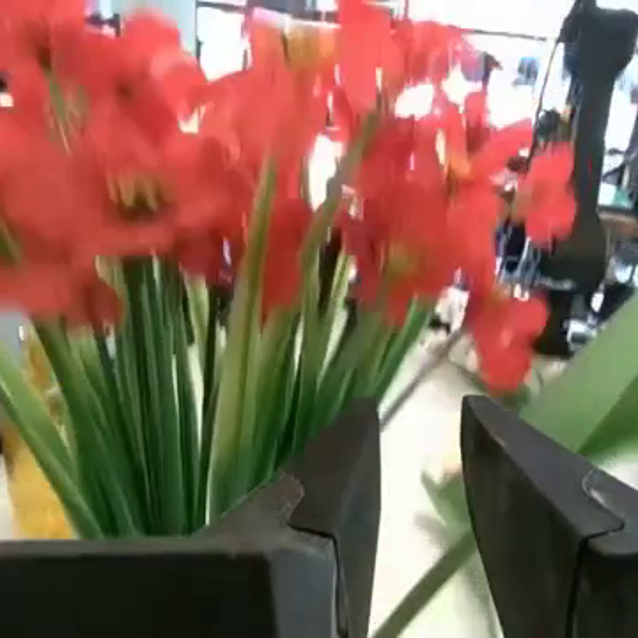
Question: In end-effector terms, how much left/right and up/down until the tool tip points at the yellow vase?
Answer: Go 21.2 centimetres to the left and 17.5 centimetres down.

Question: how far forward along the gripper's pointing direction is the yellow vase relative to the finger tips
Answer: I'd say 19.0 centimetres.

